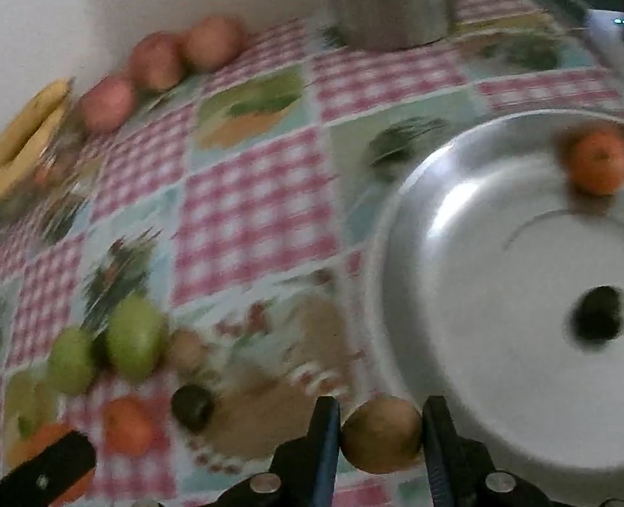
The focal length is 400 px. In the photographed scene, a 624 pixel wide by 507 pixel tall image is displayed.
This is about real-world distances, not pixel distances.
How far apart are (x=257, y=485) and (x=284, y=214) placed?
21.1 centimetres

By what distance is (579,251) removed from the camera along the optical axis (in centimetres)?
18.6

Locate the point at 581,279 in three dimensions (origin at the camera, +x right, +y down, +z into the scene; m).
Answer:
(0.143, 0.010, 0.178)

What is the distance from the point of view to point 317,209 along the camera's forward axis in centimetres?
26.1

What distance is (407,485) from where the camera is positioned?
15.8cm

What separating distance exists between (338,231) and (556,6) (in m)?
0.370

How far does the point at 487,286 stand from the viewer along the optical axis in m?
0.194

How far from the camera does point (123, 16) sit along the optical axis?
0.414 m

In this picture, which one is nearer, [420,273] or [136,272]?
[420,273]

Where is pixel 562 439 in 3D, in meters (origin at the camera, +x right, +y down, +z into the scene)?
(0.113, 0.084, 0.141)

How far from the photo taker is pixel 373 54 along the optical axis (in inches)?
13.61

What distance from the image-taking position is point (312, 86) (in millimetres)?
341

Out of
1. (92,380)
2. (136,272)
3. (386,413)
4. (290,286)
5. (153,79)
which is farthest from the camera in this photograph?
(153,79)

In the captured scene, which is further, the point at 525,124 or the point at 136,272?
the point at 136,272

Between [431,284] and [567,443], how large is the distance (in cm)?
10.7

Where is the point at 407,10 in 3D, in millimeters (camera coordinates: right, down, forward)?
(75, -225, 309)

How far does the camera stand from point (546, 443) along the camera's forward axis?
143 mm

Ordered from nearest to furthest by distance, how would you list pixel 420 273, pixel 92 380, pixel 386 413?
pixel 386 413, pixel 420 273, pixel 92 380

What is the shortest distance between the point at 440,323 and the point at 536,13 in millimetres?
363

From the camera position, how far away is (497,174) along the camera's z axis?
0.220 metres

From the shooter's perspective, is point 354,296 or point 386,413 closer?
point 386,413

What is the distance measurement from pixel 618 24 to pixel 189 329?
433mm
